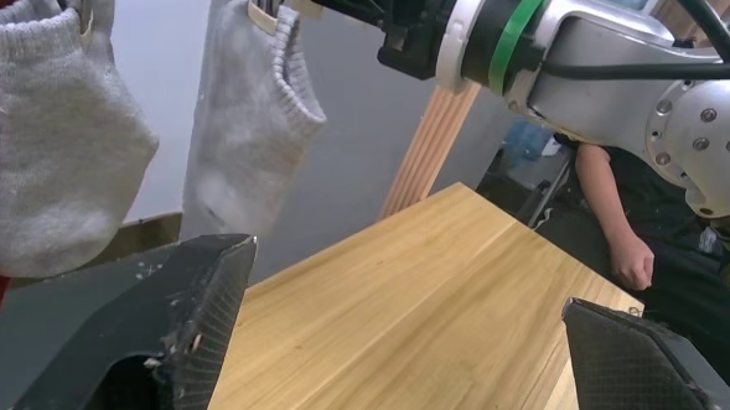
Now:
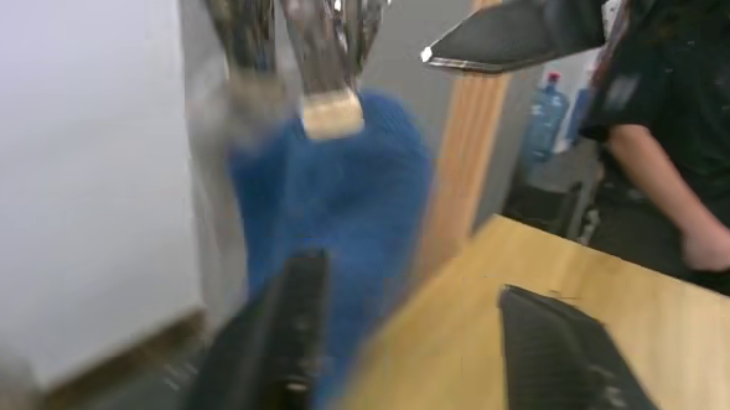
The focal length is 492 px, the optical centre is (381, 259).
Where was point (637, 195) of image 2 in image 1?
[586, 204]
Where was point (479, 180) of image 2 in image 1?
[449, 149]
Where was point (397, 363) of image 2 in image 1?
[351, 268]
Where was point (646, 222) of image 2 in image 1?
[589, 227]
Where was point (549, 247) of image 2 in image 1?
[493, 217]
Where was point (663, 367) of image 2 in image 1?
[545, 314]
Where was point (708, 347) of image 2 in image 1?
hidden
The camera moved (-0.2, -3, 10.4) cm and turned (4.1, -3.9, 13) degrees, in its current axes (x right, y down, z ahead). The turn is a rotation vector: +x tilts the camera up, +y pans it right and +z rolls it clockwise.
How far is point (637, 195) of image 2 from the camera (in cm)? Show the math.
Same point in image 1: (586, 204)
Lens distortion: small
With the camera's turn undone = (586, 204) rotated by (-4.1, 3.9, -13) degrees = (610, 189)
Disparity in x = 610 − 637 = -27 px
Pixels from centre = 610 − 381 = 229 px
Depth = (focal length × move right − pixels from centre × move ahead) / disparity = (492 × (-0.2) − 229 × 10.4) / (-27) = (-98.4 − 2381.6) / (-27) = -2480 / (-27) = 91.9 cm
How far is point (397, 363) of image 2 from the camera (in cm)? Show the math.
Same point in image 1: (351, 268)
Lens distortion: small
With the camera's turn undone = (351, 268) rotated by (-4.1, 3.9, -13) degrees = (391, 306)
Disparity in y = 306 − 363 = -57 px
Pixels from centre = 306 − 259 = 47 px
Depth = (focal length × move down − pixels from centre × move ahead) / disparity = (492 × (-3) − 47 × 10.4) / (-57) = (-1476 − 488.8) / (-57) = -1964.8 / (-57) = 34.5 cm
